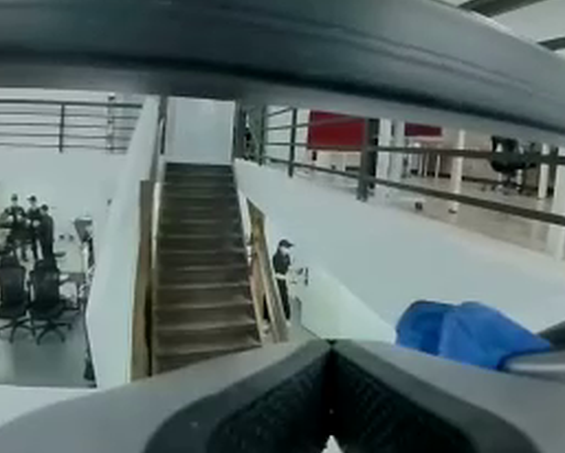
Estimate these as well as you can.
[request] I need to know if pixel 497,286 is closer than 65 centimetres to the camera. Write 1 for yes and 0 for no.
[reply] 0
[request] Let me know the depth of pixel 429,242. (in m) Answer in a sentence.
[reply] The range from the camera to pixel 429,242 is 1.239 metres.
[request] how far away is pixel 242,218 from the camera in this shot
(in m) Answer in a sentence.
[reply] In camera coordinates, pixel 242,218 has a depth of 5.217 metres.
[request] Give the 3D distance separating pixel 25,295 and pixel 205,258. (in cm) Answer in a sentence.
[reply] As the crow flies, pixel 25,295 to pixel 205,258 is 333.8 centimetres.
